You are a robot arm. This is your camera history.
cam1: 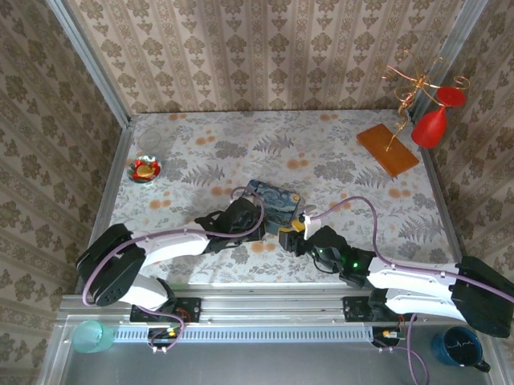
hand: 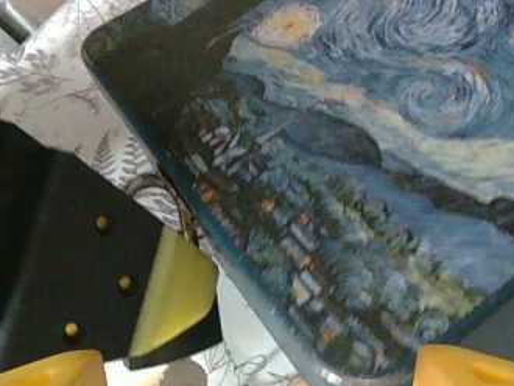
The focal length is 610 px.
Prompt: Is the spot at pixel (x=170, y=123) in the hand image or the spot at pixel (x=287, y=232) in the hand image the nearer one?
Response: the spot at pixel (x=287, y=232) in the hand image

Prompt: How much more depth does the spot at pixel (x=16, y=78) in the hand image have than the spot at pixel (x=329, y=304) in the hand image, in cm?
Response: 26.6cm

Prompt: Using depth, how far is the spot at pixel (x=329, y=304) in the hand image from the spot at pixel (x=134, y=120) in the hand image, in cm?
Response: 8.9cm

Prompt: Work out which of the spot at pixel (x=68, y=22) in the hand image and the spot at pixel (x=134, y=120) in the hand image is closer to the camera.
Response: the spot at pixel (x=134, y=120) in the hand image

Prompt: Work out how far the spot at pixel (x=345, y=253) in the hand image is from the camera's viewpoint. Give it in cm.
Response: 14.0cm

